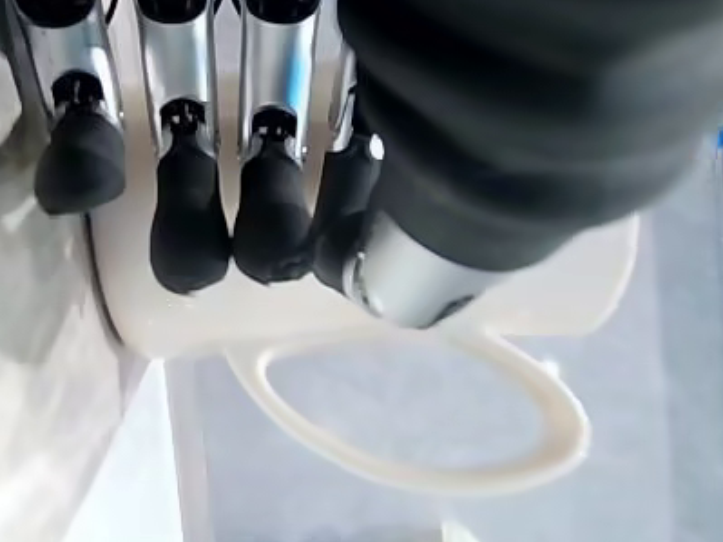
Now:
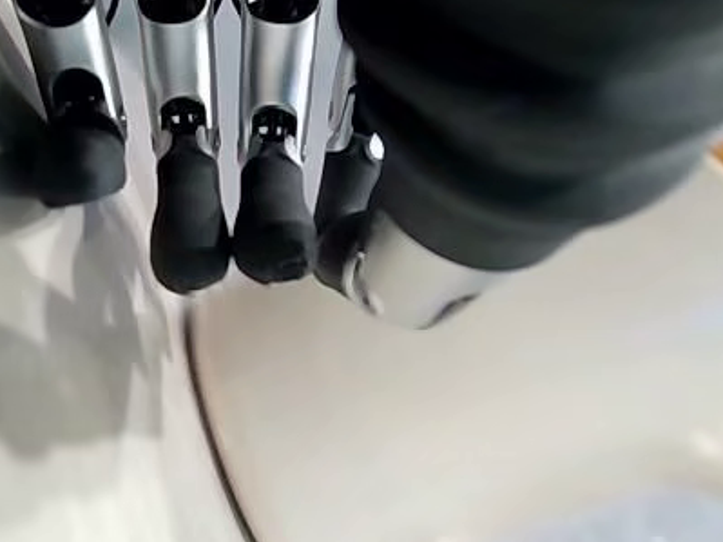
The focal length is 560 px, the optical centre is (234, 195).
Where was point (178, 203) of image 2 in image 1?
on the gripper
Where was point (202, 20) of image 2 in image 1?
on the gripper
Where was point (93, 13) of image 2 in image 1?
on the gripper
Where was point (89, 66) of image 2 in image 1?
on the gripper
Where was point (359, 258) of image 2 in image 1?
on the gripper
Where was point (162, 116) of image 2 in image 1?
on the gripper
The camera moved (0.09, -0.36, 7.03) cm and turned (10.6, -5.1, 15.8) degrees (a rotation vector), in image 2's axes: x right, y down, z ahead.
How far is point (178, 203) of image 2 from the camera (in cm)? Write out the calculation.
Match in image 1: it moves with the camera, so can't triangulate
Depth ~ 13.4 cm
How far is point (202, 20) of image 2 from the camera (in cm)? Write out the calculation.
Match in image 1: it moves with the camera, so can't triangulate
Depth ~ 12.6 cm
